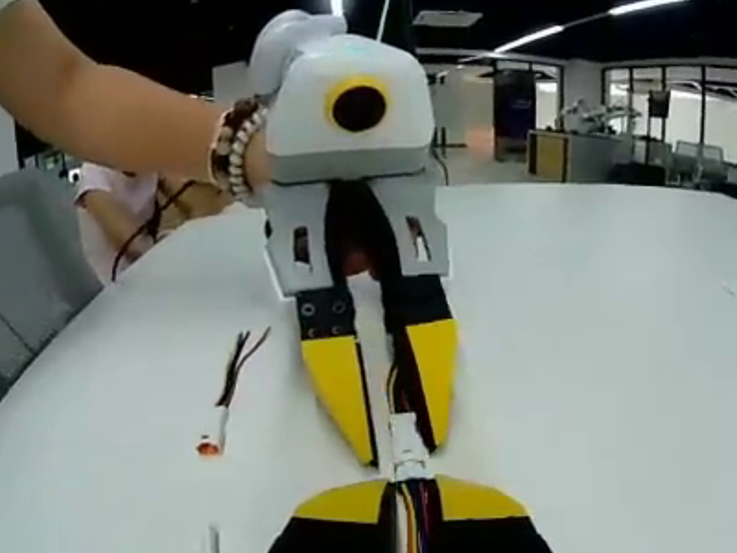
3D distance between the orange-tipped plug at (x=222, y=395) and the white connector at (x=406, y=456): 10.0 cm.
viewer distance to the orange-tipped plug at (x=222, y=395): 17.6 cm.
the white connector at (x=406, y=456) range from camera: 12.5 cm.
